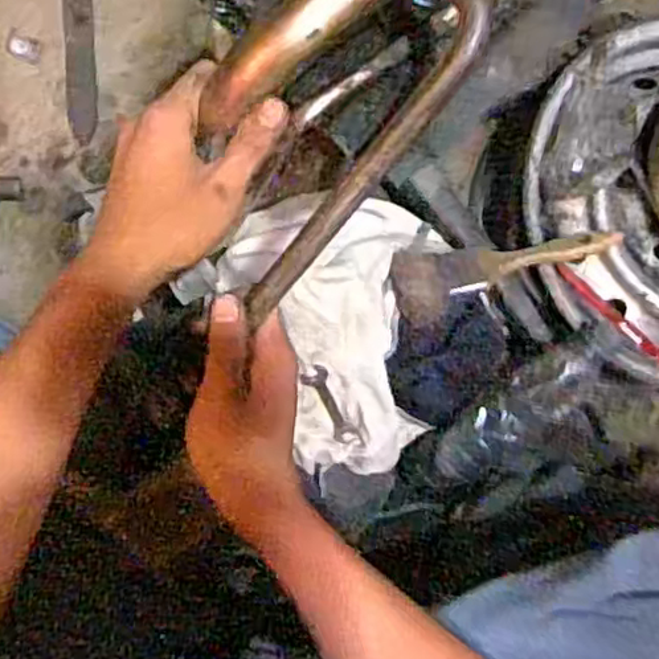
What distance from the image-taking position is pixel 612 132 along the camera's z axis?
2.511ft

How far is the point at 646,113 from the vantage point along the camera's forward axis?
30.41 inches

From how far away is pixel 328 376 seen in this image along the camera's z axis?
70.8cm

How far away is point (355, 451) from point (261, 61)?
0.41 metres

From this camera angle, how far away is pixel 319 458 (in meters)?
0.75

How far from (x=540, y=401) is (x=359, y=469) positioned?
177mm

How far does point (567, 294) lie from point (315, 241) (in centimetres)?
40.8

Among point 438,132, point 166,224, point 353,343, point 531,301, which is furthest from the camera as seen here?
point 438,132

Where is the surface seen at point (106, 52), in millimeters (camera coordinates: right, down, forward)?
(-230, -286, 854)

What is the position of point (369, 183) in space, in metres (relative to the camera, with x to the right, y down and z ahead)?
(0.020, -0.073, 0.416)

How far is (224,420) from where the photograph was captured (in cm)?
44.9

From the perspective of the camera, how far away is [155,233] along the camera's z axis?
431mm

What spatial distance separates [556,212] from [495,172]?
0.473ft

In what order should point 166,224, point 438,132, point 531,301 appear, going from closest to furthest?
point 166,224
point 531,301
point 438,132

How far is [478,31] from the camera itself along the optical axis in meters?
0.38

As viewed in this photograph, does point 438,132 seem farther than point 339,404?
Yes

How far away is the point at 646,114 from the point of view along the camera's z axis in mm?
773

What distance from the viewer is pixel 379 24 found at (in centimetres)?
43.9

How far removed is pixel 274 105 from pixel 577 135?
415 millimetres

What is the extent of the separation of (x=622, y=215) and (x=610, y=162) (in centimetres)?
5.6

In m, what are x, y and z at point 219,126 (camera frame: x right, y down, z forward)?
(-0.060, -0.109, 0.446)

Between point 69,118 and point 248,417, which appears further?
point 69,118

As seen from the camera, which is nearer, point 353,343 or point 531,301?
point 353,343
